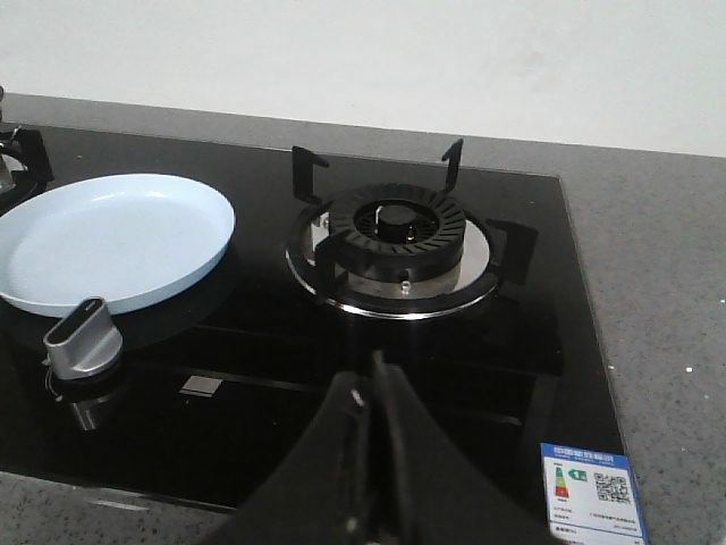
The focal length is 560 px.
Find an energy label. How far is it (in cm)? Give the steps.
Position in the image: (589, 489)
Edges: (545, 493), (636, 493)
Size in pixels = 636 - 545 = 91 px
True size ≈ 4.7 cm
Distance from the camera = focal length · true size / size in pixels = 560 · 4.7 / 91 = 28.9 cm
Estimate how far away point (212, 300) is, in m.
0.41
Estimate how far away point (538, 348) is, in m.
0.37
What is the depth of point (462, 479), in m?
0.07
